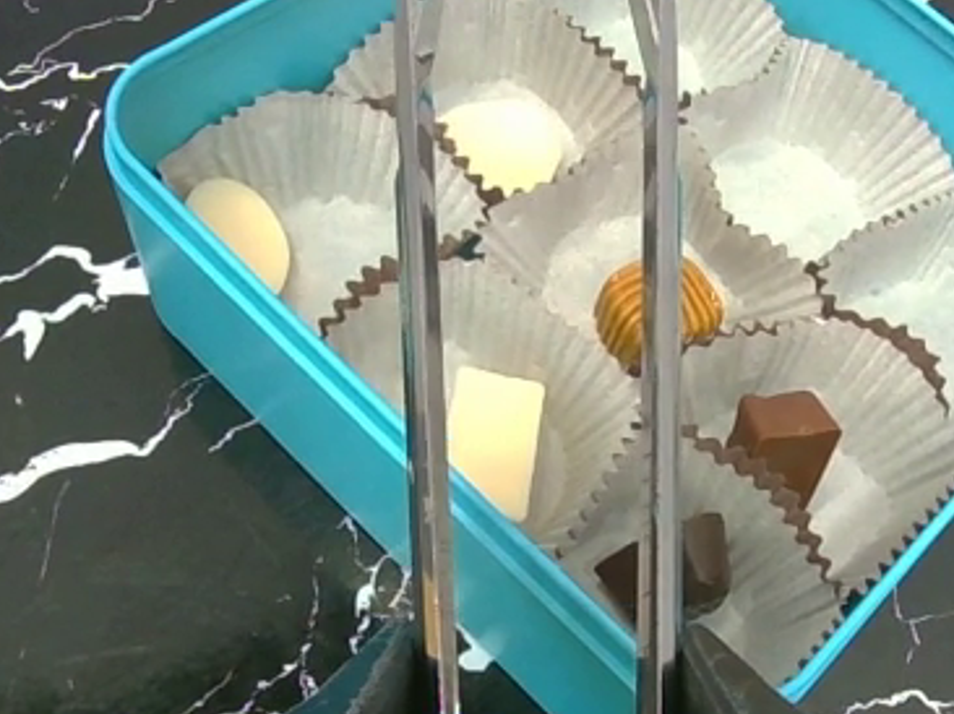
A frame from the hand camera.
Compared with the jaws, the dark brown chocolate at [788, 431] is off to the right.
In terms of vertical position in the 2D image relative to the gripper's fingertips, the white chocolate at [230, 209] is further up.
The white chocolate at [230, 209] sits 15.7cm from the gripper's fingertips.
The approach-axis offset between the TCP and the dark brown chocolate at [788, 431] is 7.6cm.
